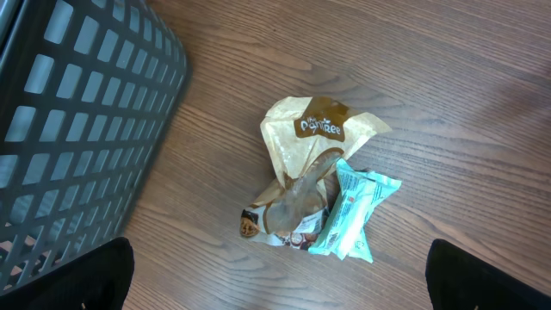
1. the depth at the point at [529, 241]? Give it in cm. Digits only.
34.7
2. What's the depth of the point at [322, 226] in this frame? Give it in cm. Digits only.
35.6
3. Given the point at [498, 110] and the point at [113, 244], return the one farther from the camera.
point at [498, 110]
